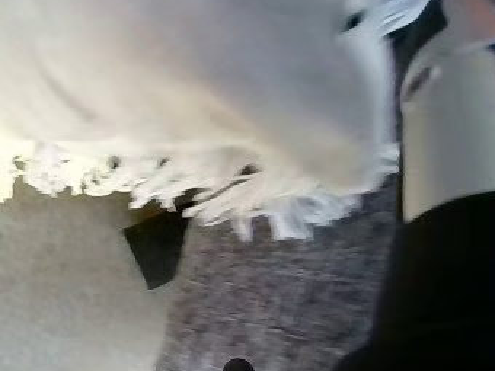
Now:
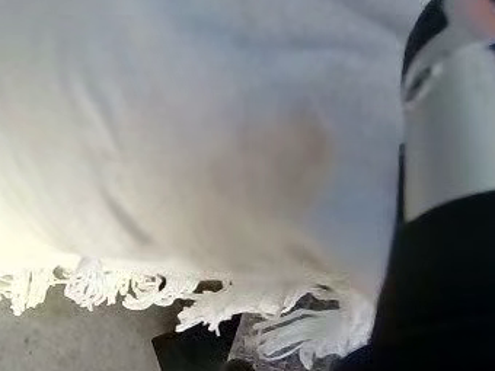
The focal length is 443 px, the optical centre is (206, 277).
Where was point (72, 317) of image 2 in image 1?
[42, 212]
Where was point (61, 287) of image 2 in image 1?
[24, 177]
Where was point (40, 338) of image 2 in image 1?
[13, 233]
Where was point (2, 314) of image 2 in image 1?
out of view
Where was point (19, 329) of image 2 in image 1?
out of view
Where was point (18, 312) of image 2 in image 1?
out of view
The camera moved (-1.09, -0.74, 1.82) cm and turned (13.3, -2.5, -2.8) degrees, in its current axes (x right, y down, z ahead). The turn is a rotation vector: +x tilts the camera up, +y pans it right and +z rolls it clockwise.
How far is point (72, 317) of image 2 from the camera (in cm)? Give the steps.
In image 1: (42, 212)
Lens distortion: small
With the camera's turn undone = (42, 212) rotated by (-13.3, 2.5, 2.8) degrees = (66, 308)
Parallax in y = 308 - 317 = -9 px, too small to triangulate
Estimated depth ≈ 40.1 cm
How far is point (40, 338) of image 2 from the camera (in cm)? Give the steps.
In image 1: (13, 233)
Lens distortion: small
With the camera's turn undone = (13, 233) rotated by (-13.3, 2.5, 2.8) degrees = (35, 327)
Parallax in y = 327 - 338 = -11 px
Pixels from centre = 327 - 277 = 50 px
Depth = (focal length × move down - pixels from centre × move ahead) / parallax = (443 × (-0.74) - 50 × 1.82) / (-11) = (-327.82 - 91) / (-11) = -418.82 / (-11) = 38.1 cm
